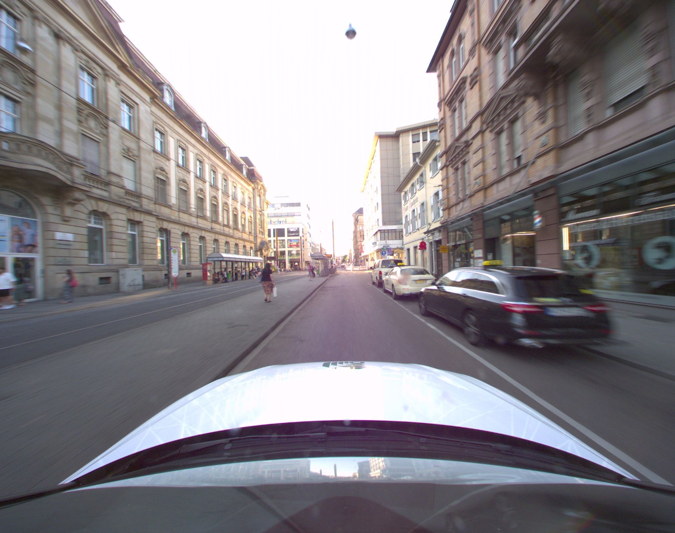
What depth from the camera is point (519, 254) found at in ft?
34.9

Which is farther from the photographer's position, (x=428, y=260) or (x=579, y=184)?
(x=428, y=260)

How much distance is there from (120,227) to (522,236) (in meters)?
24.9

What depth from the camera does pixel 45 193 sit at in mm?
13993

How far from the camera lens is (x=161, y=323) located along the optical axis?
6.49 meters

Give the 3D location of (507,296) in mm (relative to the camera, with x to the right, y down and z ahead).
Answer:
(2756, 480, 4136)

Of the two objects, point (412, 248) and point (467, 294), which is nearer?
point (467, 294)

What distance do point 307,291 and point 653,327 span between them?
12018 millimetres

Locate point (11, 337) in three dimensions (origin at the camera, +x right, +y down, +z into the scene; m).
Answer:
(-7.64, 1.65, 6.15)

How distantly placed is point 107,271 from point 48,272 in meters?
3.08

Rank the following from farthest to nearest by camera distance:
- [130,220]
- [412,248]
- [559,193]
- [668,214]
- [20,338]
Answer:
[412,248] → [130,220] → [559,193] → [20,338] → [668,214]

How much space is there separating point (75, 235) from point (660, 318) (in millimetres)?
24973

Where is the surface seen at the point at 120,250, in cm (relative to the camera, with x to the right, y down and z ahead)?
(-1553, -113, 1867)

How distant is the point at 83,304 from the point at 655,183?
20.5 m

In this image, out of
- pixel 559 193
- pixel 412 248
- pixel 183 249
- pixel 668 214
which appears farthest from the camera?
pixel 183 249

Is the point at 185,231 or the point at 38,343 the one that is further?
the point at 185,231

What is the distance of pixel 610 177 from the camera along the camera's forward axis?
6.59 m

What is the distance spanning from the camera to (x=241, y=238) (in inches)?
1671

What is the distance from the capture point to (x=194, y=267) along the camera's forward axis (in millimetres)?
29108

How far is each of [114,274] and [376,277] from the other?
18034 mm

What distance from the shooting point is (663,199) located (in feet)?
18.1

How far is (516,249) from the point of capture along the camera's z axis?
10.6 meters

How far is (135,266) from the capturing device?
2023 cm
